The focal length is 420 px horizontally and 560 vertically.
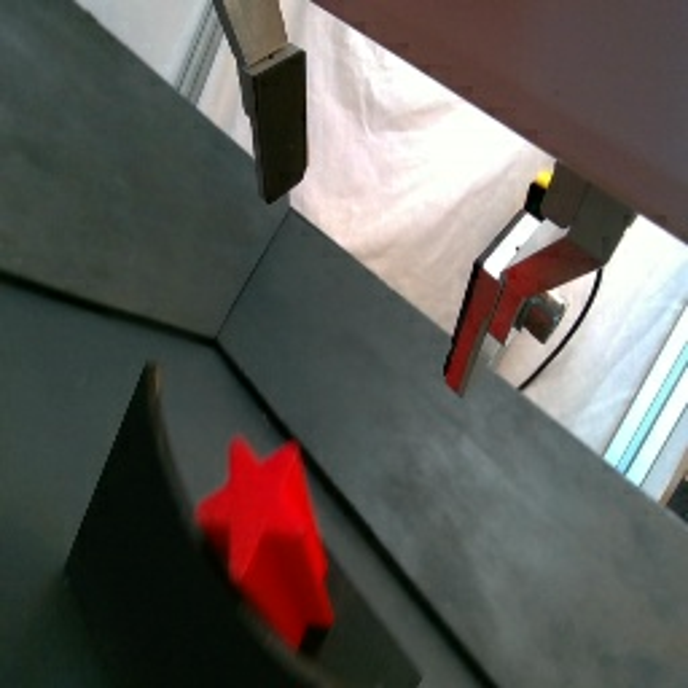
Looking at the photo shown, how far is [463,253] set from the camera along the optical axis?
56.5 cm

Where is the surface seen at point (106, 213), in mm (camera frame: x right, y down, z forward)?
(-204, -89, 370)

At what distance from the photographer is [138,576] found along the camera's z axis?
14.9 cm

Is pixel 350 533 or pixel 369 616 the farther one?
pixel 350 533

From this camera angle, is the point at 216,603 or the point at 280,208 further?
the point at 280,208

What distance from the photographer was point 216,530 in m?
0.131

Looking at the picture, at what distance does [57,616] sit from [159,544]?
50 mm

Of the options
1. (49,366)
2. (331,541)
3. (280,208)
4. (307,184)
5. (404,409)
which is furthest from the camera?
(307,184)

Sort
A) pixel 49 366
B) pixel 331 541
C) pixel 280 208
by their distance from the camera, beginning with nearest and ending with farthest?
pixel 49 366 < pixel 331 541 < pixel 280 208

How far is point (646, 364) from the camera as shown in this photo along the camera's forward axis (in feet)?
1.490

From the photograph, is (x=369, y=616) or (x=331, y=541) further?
(x=331, y=541)

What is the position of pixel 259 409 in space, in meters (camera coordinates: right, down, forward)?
(-0.076, 0.047, 0.419)

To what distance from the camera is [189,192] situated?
0.455 m

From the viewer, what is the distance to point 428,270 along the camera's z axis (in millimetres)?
583

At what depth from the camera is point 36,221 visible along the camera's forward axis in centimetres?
32.0

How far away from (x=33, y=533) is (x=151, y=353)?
204 mm

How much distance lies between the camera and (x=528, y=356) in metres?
0.524

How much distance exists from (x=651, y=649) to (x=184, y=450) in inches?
13.65

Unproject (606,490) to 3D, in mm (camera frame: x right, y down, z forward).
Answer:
(238, 95, 368)

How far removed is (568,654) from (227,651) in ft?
0.909

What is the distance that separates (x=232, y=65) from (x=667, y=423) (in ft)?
2.830

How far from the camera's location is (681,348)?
413 mm

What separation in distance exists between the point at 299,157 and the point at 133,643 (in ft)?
0.475
